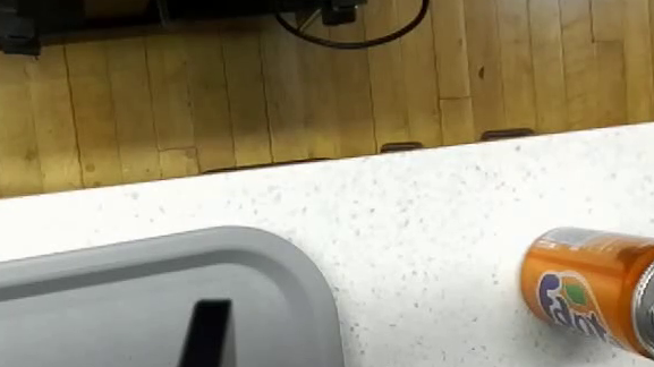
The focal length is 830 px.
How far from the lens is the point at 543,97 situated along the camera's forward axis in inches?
56.83

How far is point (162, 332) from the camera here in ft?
1.352

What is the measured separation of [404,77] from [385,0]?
127 mm

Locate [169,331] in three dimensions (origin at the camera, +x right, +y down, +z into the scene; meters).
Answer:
(-0.080, 0.075, 0.413)

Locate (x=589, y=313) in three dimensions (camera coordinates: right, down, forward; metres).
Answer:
(0.127, 0.063, 0.403)

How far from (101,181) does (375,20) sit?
19.96 inches

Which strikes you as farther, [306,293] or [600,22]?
[600,22]

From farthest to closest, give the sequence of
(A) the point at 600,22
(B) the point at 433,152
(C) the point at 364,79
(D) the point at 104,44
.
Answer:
(A) the point at 600,22 > (C) the point at 364,79 > (D) the point at 104,44 > (B) the point at 433,152

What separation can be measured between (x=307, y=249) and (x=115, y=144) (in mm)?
881

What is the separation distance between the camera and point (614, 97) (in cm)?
148.0

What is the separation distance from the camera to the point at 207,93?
50.75 inches

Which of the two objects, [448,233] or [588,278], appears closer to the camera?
[588,278]

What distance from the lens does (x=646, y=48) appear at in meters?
1.491

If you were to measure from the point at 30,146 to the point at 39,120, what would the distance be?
0.041 meters

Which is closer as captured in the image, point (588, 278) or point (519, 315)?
point (588, 278)

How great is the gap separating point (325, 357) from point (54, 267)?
0.143m

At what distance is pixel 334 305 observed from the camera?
42.4 cm

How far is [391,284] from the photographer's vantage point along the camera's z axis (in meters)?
0.449

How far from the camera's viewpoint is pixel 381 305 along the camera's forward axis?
1.469 feet

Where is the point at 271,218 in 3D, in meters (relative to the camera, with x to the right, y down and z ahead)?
(-0.029, 0.018, 0.430)

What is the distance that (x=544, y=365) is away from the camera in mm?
476

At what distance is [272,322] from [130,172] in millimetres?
882

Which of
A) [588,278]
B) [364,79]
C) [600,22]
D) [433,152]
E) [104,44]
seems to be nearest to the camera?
[588,278]
